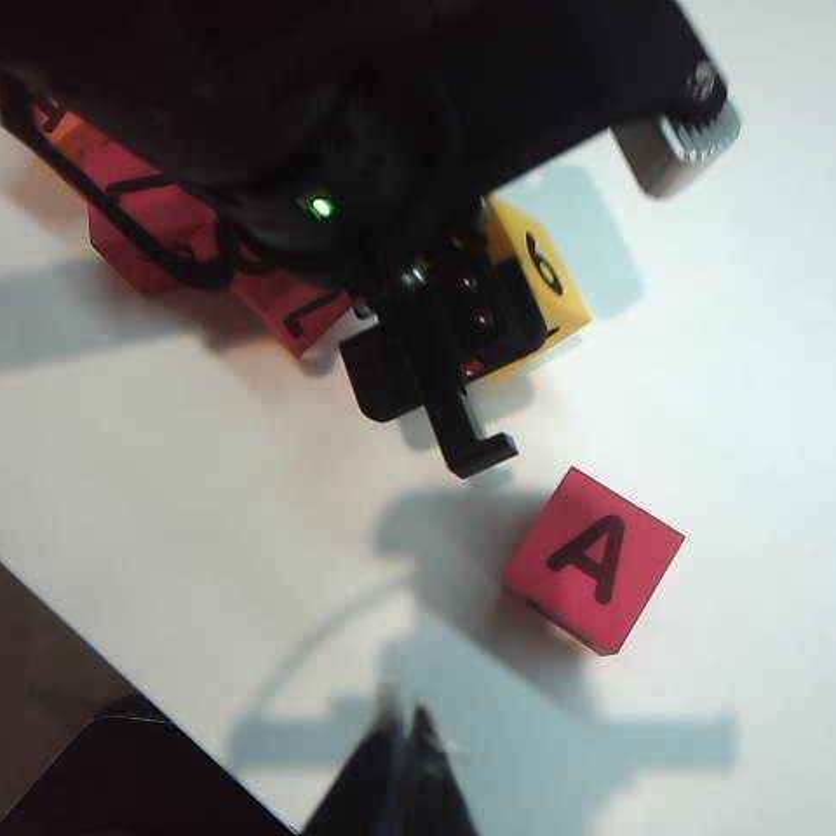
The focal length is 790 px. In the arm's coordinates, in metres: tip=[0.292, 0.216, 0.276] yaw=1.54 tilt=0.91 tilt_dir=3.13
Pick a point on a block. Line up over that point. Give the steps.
Block: at (593, 561)
Spot straight below the gripper: (475, 718)
Error right in the image ≈ 0.044 m
Error up in the image ≈ 0.055 m
Image right, in the arm's axes = (cos(yaw), sin(yaw)) = (cos(1.54), sin(1.54)) = (0.031, 1.000)
Image up, in the arm's axes = (-sin(yaw), cos(yaw)) = (-1.000, 0.031)
Move = error right × image right + error up × image up = 0.044 × (0.031, 1.000) + 0.055 × (-1.000, 0.031) = (-0.054, 0.046) m
New position = tip + move = (0.292, 0.216) + (-0.054, 0.046) = (0.238, 0.262) m
Distance to move = √((-0.054)² + 0.046²) = 0.071 m
Lined up already (within 0.02 m)? 0.071 ≥ 0.02, so no
